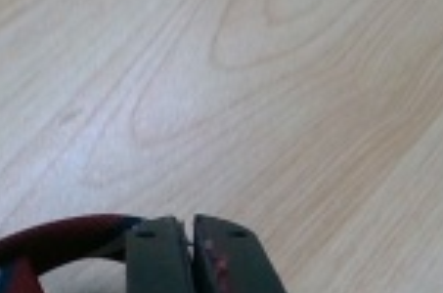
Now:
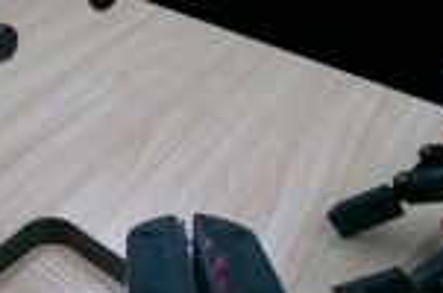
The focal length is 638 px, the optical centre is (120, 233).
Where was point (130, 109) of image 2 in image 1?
out of view
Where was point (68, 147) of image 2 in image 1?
out of view
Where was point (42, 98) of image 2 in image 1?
out of view
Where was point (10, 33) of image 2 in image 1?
out of view
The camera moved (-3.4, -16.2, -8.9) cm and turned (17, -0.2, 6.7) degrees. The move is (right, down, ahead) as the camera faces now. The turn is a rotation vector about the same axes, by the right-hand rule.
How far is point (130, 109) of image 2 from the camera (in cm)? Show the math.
Same point in image 1: out of view, so can't triangulate
Estimated depth: about 48.4 cm
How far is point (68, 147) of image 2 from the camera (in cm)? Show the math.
Same point in image 1: out of view, so can't triangulate
Estimated depth: about 45.3 cm
